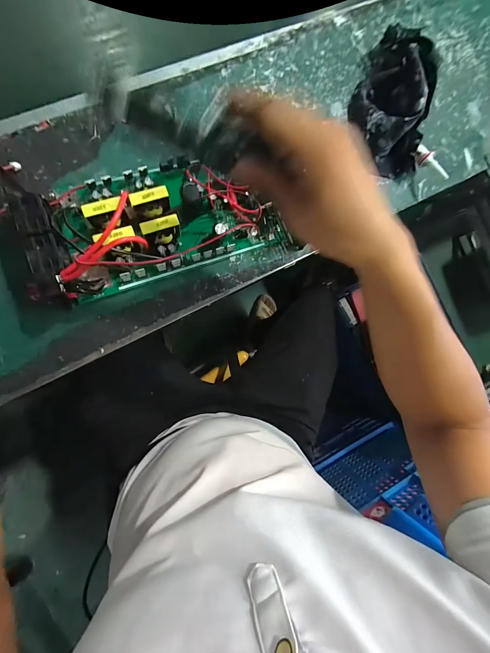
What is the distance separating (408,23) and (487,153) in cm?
22.0

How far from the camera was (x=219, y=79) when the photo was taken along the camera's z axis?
0.355 meters

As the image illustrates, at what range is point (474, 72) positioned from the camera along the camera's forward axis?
0.416 metres

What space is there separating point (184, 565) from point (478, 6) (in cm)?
81.3

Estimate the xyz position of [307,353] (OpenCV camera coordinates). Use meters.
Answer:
(0.125, 0.053, 0.551)

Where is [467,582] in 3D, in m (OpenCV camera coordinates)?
(0.154, 0.178, 0.191)

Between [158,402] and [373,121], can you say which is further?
[158,402]

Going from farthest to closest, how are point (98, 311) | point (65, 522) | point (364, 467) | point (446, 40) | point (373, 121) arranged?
point (65, 522)
point (364, 467)
point (446, 40)
point (373, 121)
point (98, 311)

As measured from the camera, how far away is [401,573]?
193mm

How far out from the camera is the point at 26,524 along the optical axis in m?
0.941

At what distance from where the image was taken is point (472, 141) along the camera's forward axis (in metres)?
0.413

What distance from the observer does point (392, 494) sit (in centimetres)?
59.9

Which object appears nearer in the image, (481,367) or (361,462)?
(361,462)

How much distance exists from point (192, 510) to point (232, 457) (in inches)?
2.91

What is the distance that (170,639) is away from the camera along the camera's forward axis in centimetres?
17.1

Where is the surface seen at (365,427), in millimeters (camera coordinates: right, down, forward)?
(365, 307, 839)

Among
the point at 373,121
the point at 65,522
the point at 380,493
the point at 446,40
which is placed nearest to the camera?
the point at 373,121

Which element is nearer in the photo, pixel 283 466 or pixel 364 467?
pixel 283 466

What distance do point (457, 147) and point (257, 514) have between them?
0.555 metres

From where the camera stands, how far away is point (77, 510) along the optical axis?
0.958 m

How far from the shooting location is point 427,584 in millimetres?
188

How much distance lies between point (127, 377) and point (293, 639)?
45.9cm

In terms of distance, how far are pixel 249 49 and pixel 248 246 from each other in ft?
0.869
